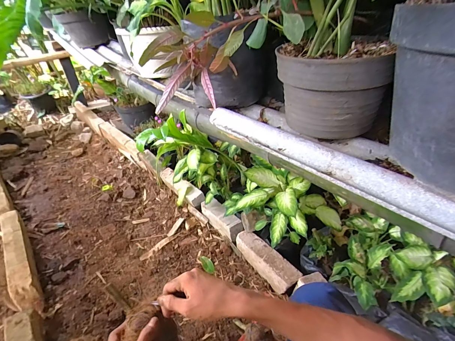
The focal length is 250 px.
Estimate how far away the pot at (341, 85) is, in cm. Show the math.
Endpoints: (277, 75), (393, 75)
Real span ≈ 21.1 cm
Apparent span = 393 - 277 = 116 px
Depth = focal length * real span / apparent span = 250 * 21.1 / 116 = 45.5 cm
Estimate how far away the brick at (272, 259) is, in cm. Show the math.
Endpoints: (239, 233), (292, 286)
Real span ≈ 31.1 cm
Apparent span = sqrt((292 - 239)^2 + (286 - 233)^2) = 75 px
Depth = focal length * real span / apparent span = 250 * 31.1 / 75 = 103.7 cm
